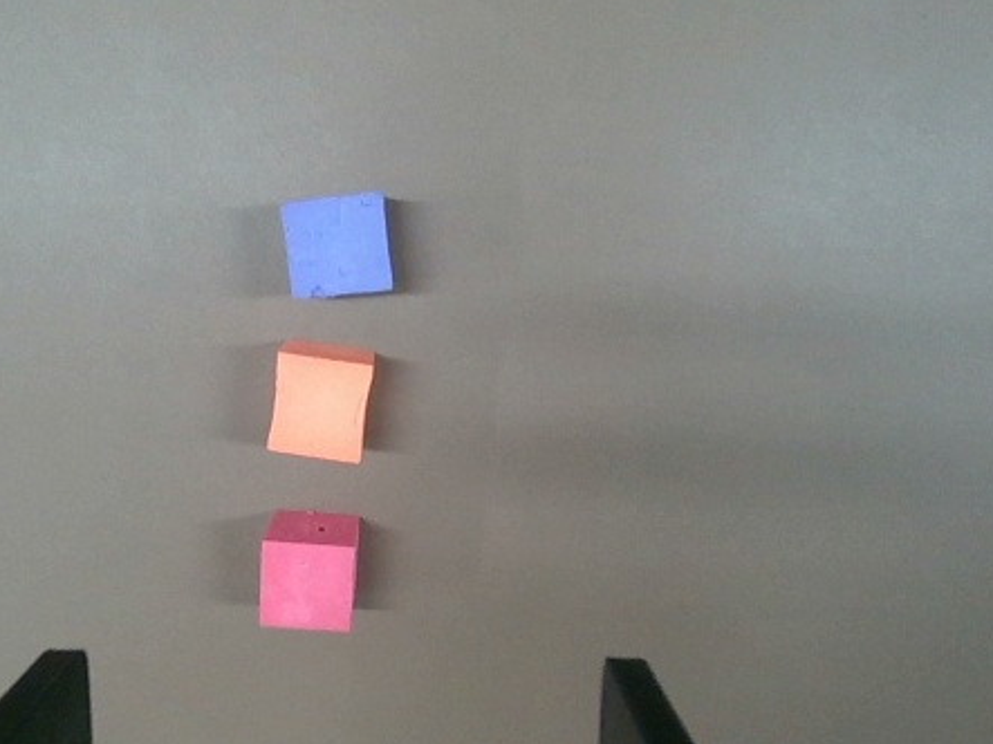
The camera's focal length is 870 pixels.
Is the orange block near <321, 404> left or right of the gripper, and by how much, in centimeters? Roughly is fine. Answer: 4 centimeters left.
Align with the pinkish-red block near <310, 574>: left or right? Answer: Left.
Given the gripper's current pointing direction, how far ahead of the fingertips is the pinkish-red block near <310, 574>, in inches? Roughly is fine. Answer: 15 inches.
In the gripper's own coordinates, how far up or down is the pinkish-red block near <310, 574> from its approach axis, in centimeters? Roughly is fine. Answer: 10 centimeters down.
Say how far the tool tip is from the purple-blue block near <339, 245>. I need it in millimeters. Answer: 386 millimeters.
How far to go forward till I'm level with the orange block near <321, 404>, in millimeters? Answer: 382 millimeters.
